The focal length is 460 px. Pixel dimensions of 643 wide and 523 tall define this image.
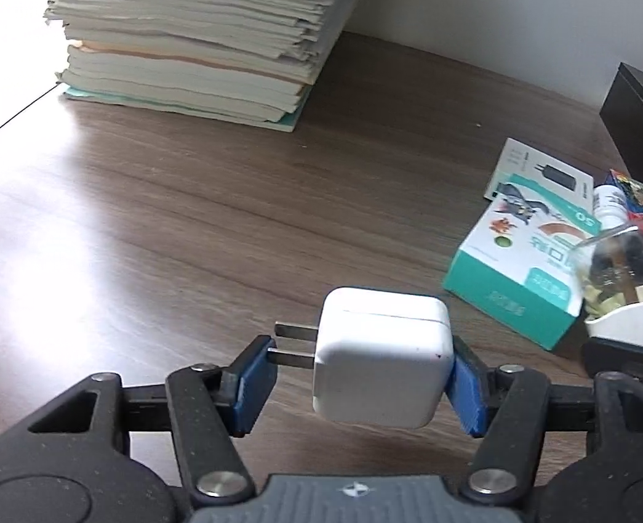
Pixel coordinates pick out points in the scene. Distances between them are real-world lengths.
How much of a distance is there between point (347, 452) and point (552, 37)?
20.76 inches

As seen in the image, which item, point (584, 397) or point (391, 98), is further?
point (391, 98)

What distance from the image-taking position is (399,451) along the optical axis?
176 millimetres

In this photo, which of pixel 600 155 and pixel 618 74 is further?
pixel 618 74

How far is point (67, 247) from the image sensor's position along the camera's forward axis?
9.07 inches

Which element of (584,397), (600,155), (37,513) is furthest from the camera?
(600,155)

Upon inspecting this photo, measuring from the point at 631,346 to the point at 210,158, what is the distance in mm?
270

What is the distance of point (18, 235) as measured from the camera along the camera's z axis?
0.756ft

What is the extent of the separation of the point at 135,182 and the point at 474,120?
11.73 inches

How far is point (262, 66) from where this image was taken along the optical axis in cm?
29.5

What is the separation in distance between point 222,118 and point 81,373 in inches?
8.73

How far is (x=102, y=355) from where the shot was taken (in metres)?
0.190

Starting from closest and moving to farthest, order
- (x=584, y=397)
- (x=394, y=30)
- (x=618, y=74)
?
(x=584, y=397), (x=618, y=74), (x=394, y=30)

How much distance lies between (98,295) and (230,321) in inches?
2.75

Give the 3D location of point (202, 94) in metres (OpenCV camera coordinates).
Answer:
(-0.091, -0.123, 0.320)

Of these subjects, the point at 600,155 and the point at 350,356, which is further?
the point at 600,155

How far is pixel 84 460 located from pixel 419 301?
0.345 ft

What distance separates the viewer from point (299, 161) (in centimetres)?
31.0

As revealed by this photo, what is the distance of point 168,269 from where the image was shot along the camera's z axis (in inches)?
9.04

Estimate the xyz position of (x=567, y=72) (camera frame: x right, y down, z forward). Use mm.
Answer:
(306, -237, 484)

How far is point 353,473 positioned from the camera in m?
0.168

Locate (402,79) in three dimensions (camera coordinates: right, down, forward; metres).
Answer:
(0.081, -0.185, 0.438)

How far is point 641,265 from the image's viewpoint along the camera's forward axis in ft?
0.586
